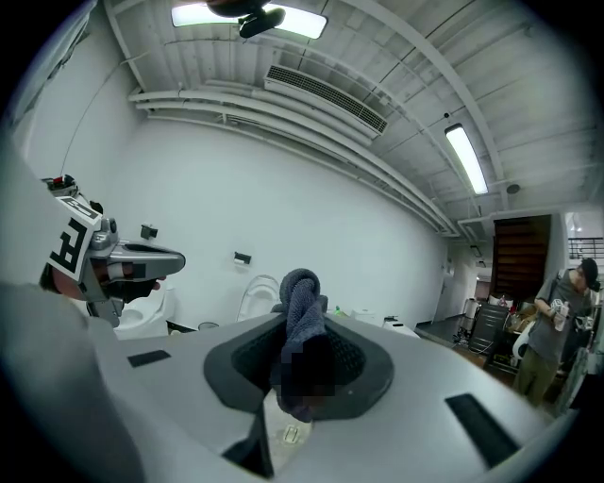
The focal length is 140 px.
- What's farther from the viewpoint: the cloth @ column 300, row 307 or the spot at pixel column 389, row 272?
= spot at pixel column 389, row 272
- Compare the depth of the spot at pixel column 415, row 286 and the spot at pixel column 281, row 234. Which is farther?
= spot at pixel column 415, row 286
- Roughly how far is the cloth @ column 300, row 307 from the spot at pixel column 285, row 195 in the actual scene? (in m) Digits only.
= 1.63
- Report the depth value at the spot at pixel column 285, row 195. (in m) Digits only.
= 1.60
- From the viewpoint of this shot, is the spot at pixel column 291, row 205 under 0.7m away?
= no
